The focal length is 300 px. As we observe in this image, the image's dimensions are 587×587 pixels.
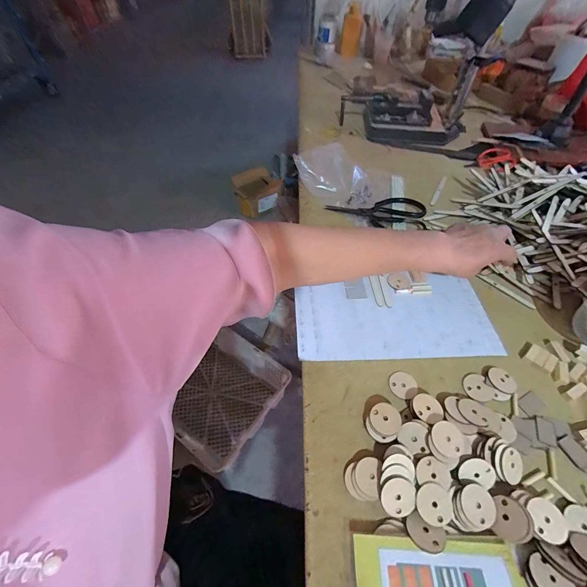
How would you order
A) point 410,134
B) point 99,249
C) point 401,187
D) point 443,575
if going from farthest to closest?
1. point 410,134
2. point 401,187
3. point 443,575
4. point 99,249

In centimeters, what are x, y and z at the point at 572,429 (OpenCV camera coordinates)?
(31.9, 15.6, 34.1)

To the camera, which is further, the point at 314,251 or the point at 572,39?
the point at 572,39

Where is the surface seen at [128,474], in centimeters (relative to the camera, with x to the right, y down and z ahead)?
(-12.5, 13.8, 22.6)

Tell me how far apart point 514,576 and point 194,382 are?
1054 mm

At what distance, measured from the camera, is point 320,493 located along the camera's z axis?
0.297 meters

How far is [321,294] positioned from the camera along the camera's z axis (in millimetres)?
456

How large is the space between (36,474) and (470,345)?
458 mm

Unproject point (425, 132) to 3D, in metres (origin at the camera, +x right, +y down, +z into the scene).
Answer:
(0.341, -0.415, 0.767)

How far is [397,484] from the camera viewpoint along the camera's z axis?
0.943 feet

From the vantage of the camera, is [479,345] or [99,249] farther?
[479,345]

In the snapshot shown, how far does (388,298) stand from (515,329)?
0.603 ft

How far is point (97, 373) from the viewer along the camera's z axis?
194mm

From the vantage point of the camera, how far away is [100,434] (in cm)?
20.5

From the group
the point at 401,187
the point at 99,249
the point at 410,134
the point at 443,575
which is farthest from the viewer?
the point at 410,134

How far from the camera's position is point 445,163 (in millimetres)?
733

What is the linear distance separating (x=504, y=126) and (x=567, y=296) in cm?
71.2

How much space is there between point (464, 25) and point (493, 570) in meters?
0.900

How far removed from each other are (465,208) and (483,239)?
0.767 feet

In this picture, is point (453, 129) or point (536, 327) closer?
point (536, 327)

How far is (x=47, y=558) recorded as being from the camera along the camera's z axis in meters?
0.193

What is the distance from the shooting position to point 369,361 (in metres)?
0.389

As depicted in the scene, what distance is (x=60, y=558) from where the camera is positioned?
19.8 centimetres
